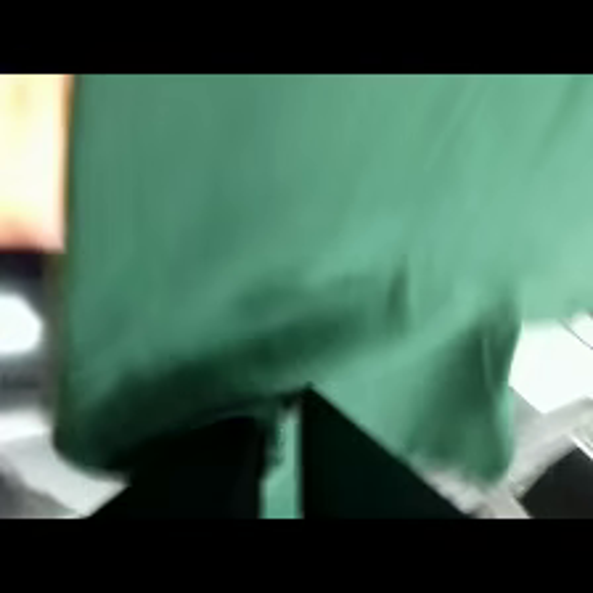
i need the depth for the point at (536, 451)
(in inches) approximately 22.1 inches
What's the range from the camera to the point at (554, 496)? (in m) approximately 0.590 metres
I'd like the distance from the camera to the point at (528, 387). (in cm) approximately 44.8 centimetres
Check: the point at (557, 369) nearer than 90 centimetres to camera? yes
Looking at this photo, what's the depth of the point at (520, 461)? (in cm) approximately 53.6 centimetres
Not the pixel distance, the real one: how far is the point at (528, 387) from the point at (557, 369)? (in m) approximately 0.037 metres
